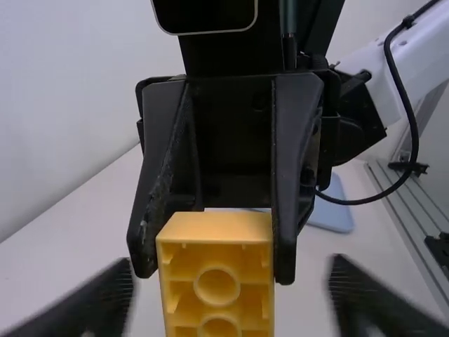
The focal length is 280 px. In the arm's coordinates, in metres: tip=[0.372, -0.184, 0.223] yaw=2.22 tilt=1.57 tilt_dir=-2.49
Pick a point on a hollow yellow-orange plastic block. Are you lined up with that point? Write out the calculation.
Hollow yellow-orange plastic block: at (210, 228)
Where the gripper would land if lowered vertically: below the image
Offset right in the image ≈ -0.009 m
Offset up in the image ≈ -0.007 m, ignoring height (the point only appears above the landing spot because of the viewpoint)
Image right, in the arm's axes = (cos(yaw), sin(yaw)) = (cos(2.22), sin(2.22)) = (-0.605, 0.797)
Image up, in the arm's axes = (-sin(yaw), cos(yaw)) = (-0.797, -0.605)
Move = offset right × image right + offset up × image up = -0.009 × (-0.605, 0.797) + (-0.007) × (-0.797, -0.605) = (0.011, -0.003) m
Target = tip + move = (0.372, -0.184) + (0.011, -0.003) = (0.383, -0.187) m
Length of the move = √(0.011² + (-0.003)²) = 0.011 m
Lined up (within 0.02 m)? 0.011 < 0.02, so yes
